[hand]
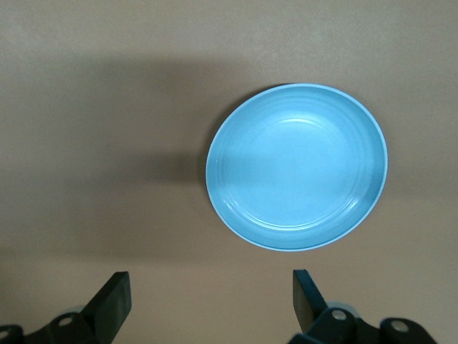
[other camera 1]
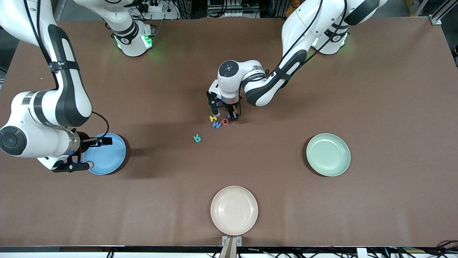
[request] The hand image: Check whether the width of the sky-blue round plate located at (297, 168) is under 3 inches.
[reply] no
